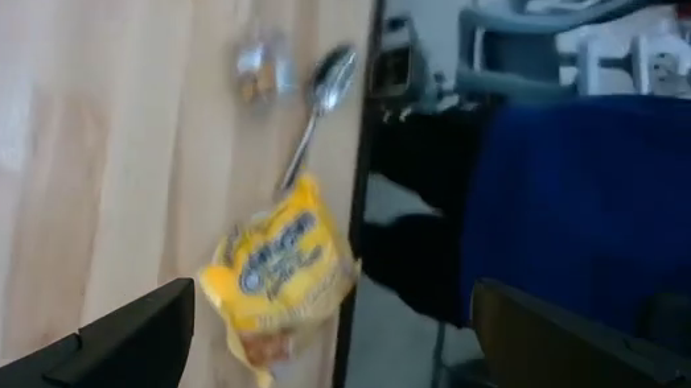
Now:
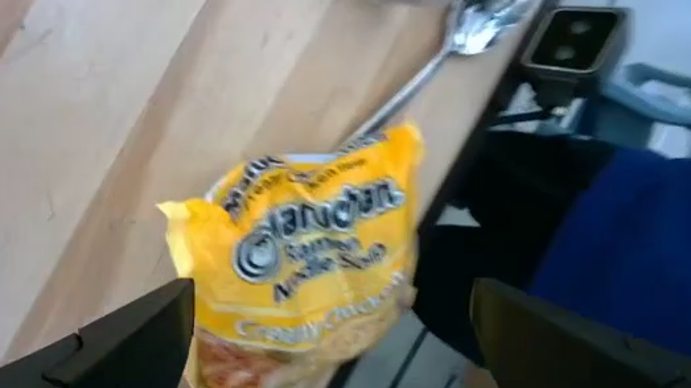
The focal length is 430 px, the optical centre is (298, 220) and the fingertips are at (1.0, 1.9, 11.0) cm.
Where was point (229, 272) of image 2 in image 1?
[240, 295]
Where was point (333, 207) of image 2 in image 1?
[281, 238]
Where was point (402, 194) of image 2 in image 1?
[316, 215]
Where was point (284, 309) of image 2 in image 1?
[278, 303]
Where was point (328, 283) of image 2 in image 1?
[296, 279]
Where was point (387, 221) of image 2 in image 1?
[315, 232]
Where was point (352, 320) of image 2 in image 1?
[320, 294]
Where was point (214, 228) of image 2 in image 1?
[224, 276]
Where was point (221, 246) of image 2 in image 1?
[230, 284]
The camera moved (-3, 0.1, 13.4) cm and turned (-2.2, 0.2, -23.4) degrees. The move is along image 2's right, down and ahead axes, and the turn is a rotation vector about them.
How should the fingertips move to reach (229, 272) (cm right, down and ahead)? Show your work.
Same point in image 1: (240, 295)
Lens distortion: small
Corrected for the turn = (240, 295) rotated by (2.2, -0.2, 23.4) degrees = (217, 249)
Shift in y = 249 − 272 = -23 px
Pixels from centre = 249 − 220 = 29 px
Depth = (focal length × move down − pixels from centre × move ahead) ÷ shift = (430 × 0.1 − 29 × 13.4) ÷ (-23) = (43 − 388.6) ÷ (-23) = -345.6 ÷ (-23) = 15.0 cm
Right of the camera = (x − centre x) × depth ÷ focal length = (229 − 298) × 15.0 ÷ 430 = -2.4 cm
Down from the camera = (y − centre y) × depth ÷ focal length = (272 − 220) × 15.0 ÷ 430 = 1.8 cm
From the fingertips = (right, down, depth) − fingertips = (-2.4, 1.8, 15.0) − (1.0, 1.9, 11.0) = (-3.4, -0.1, 4.0) cm
Is that point where the fingertips would close? no
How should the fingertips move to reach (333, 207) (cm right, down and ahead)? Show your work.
Same point in image 1: (281, 238)
Lens distortion: small
Corrected for the turn = (281, 238) rotated by (2.2, -0.2, 23.4) degrees = (277, 213)
Shift in x = 277 − 333 = -56 px
Pixels from centre = 277 − 298 = -21 px
Depth = (focal length × move right − pixels from centre × move ahead) ÷ shift = (430 × (-3) − (-21) × 13.4) ÷ (-56) = (-1290 − (-281.4)) ÷ (-56) = -1008.6 ÷ (-56) = 18.0 cm
Right of the camera = (x − centre x) × depth ÷ focal length = (333 − 298) × 18.0 ÷ 430 = 1.5 cm
Down from the camera = (y − centre y) × depth ÷ focal length = (207 − 220) × 18.0 ÷ 430 = -0.5 cm
From the fingertips = (right, down, depth) − fingertips = (1.5, -0.5, 18.0) − (1.0, 1.9, 11.0) = (0.5, -2.4, 7.0) cm
Is that point where the fingertips would close? no
